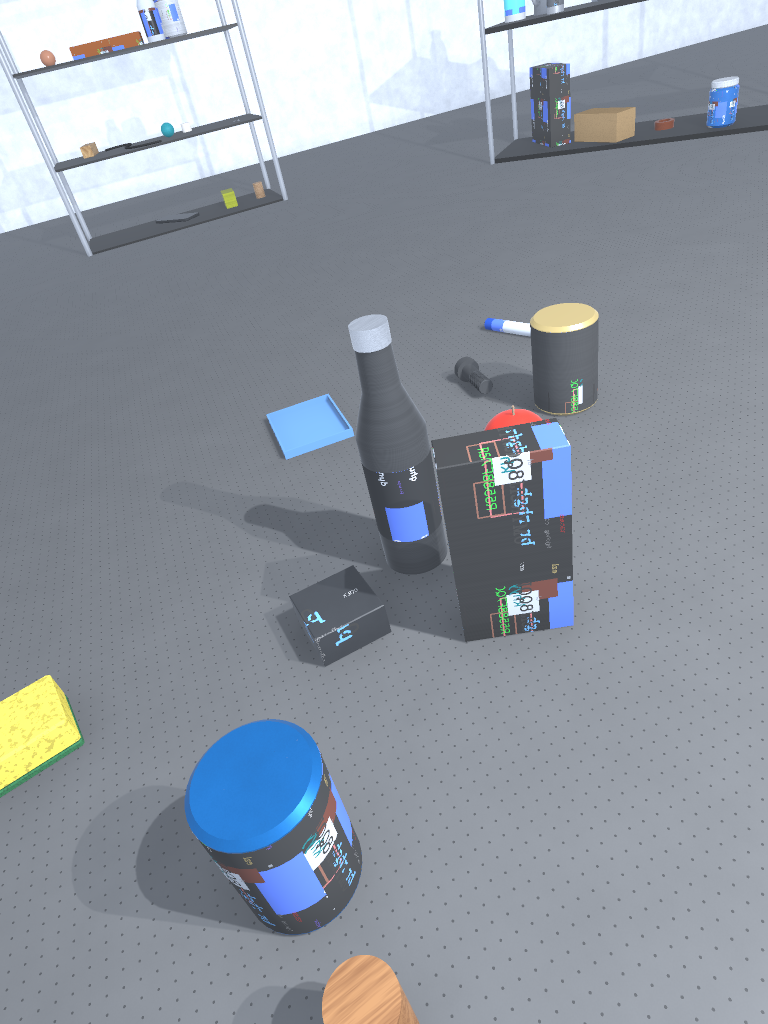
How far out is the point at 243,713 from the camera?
0.507 metres

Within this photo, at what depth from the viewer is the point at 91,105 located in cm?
259.5

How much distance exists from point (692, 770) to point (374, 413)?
329 millimetres

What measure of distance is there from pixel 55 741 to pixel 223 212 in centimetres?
201.0

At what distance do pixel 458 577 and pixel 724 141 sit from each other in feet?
5.652

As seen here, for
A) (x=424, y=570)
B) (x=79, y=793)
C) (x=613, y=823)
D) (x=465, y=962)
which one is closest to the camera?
(x=465, y=962)

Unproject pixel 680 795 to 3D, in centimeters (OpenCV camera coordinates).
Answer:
(18.2, 17.4, 39.5)

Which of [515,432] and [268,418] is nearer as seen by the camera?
[515,432]

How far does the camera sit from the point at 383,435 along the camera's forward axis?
1.670 ft

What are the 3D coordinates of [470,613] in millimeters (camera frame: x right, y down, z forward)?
(67, 79, 500)

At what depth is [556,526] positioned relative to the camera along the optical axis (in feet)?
1.480

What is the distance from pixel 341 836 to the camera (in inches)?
14.13

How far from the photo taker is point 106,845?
44.1cm

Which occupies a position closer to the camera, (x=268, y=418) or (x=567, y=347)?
(x=567, y=347)

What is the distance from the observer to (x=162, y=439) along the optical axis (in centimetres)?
91.0

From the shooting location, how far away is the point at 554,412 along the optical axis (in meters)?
0.759

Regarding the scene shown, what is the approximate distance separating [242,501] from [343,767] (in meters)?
0.375
